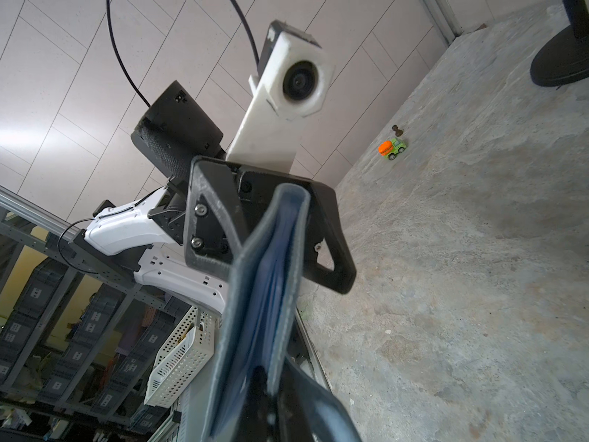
Report the depth value at the spot at (2, 150). Measure in mm. Tell me briefly. It's roughly 559 millimetres from the lens.
Report the depth value at the spot at (134, 24). Measure in mm. Tell me briefly. It's roughly 572 millimetres from the lens.
Report the depth value at the spot at (500, 231). Measure in mm. Tell me briefly. It's roughly 359 millimetres from the lens.
Report the depth value at the spot at (465, 304). Measure in mm. Tell me briefly. It's roughly 336 millimetres from the lens.
Report the depth value at the spot at (213, 142). Measure in mm. Tell me briefly. It's roughly 227 millimetres from the lens.
Report the depth value at the spot at (162, 254). Measure in mm. Tell me briefly. It's roughly 437 millimetres from the lens.
Depth reading at the spot at (273, 398), in mm? Tell me briefly. About 69 millimetres.
